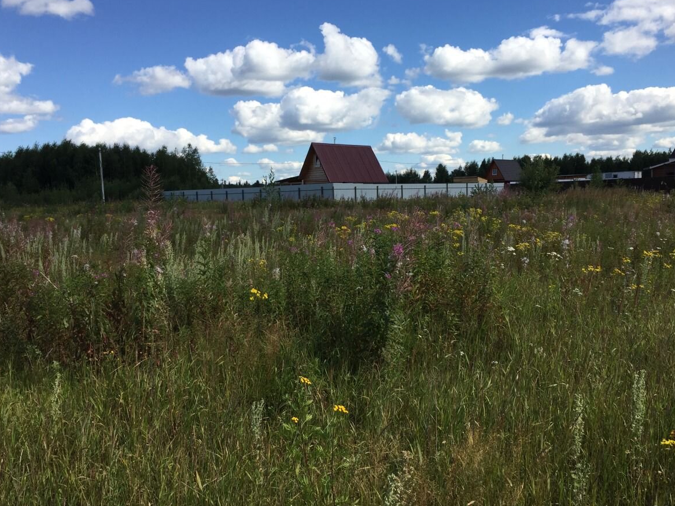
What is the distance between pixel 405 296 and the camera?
3576mm

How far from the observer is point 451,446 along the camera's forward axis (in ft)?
7.19

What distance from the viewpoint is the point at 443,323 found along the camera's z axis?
361cm

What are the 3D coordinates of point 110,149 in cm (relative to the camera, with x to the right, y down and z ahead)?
(-2405, -1092, 5397)

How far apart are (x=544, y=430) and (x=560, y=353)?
3.20 ft

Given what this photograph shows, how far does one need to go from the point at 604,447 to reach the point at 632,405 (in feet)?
0.99

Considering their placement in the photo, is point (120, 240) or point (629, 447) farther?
point (120, 240)

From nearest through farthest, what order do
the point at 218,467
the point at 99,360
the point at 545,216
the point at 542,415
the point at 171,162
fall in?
the point at 218,467 < the point at 542,415 < the point at 99,360 < the point at 545,216 < the point at 171,162

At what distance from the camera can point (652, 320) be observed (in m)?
3.66

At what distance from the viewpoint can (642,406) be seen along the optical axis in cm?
212

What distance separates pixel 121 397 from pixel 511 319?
103 inches

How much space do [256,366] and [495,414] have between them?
51.9 inches

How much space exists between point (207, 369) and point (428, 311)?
1.64 meters

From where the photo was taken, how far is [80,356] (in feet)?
10.1

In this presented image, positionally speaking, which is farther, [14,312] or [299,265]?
[299,265]

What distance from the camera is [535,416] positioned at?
2.47 metres

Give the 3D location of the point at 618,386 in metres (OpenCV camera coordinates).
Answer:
(1.48, 0.70, 2.71)

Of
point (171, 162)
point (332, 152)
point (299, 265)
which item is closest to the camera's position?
point (299, 265)

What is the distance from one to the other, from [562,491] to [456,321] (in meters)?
1.58

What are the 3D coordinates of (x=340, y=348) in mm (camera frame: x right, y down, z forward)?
(21, 586, 3134)

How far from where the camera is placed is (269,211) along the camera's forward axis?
12.1 m

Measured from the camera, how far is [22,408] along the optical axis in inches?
98.0
